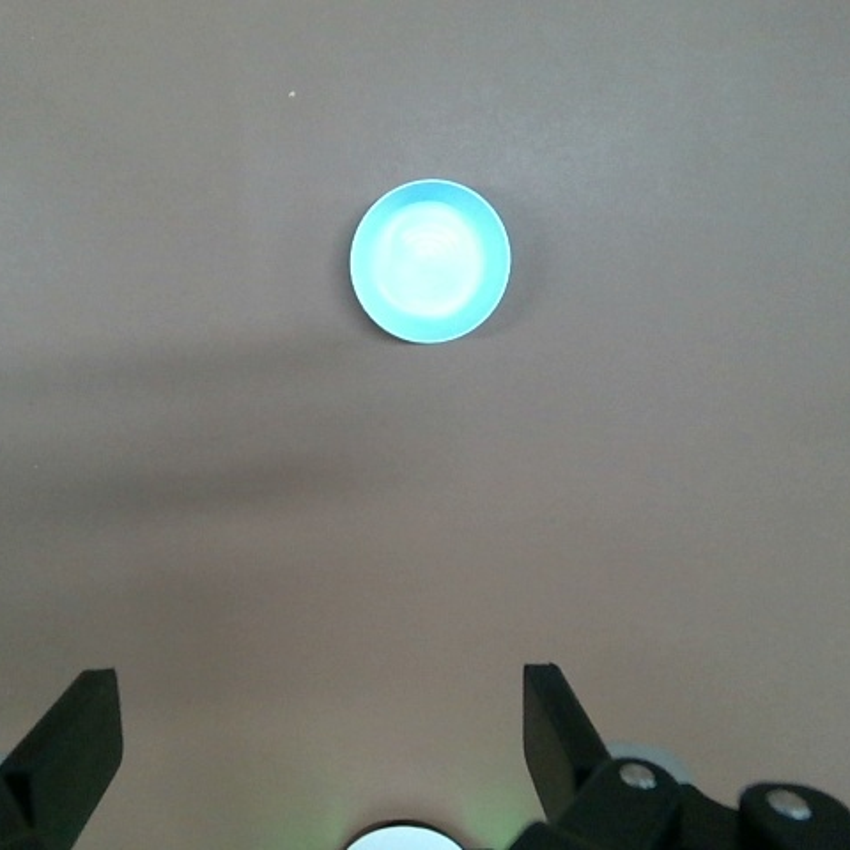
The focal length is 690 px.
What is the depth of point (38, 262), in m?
0.56
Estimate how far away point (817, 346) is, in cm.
55.4
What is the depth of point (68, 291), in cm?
56.8
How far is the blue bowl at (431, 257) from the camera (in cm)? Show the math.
Real size ≈ 12.3 cm
Edges: (430, 179), (430, 342)
Size in the image = 342 − 179 = 163 px
Depth = focal length × real size / size in the image = 690 × 12.3 / 163 = 52.1 cm
